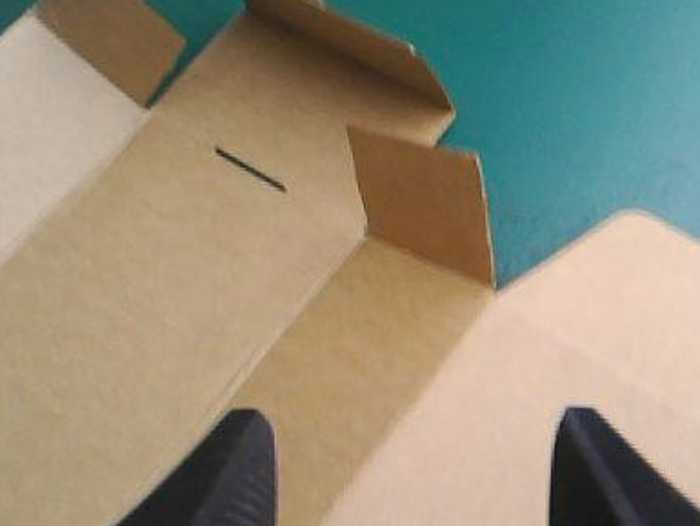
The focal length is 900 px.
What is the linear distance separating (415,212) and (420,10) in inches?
7.64

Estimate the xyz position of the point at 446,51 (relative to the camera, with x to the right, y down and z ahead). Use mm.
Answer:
(66, -144, 607)

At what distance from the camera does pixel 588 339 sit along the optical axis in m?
0.494

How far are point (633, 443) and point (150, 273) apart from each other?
298 mm

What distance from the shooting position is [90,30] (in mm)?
598

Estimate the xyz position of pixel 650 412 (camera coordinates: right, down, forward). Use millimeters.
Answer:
(158, 79, 470)

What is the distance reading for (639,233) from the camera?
1.707 feet

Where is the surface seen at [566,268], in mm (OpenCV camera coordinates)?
(126, 3, 516)

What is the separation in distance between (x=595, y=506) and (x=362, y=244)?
0.448 meters

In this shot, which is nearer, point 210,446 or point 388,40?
point 210,446

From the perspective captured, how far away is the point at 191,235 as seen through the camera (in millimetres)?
567

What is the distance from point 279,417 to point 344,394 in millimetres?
38

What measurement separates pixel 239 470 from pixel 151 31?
0.507 meters

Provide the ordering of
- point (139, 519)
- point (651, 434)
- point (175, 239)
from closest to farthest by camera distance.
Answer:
point (139, 519) < point (651, 434) < point (175, 239)

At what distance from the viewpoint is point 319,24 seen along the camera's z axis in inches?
22.73

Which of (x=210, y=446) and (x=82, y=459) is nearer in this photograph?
(x=210, y=446)

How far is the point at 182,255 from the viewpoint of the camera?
56.0 centimetres

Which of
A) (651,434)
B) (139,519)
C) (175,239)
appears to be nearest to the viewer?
(139,519)

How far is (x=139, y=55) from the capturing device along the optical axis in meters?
0.587

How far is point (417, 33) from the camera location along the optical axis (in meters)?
0.618

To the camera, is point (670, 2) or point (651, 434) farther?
point (670, 2)

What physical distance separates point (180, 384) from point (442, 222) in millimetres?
175

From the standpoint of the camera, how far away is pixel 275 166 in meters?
0.581
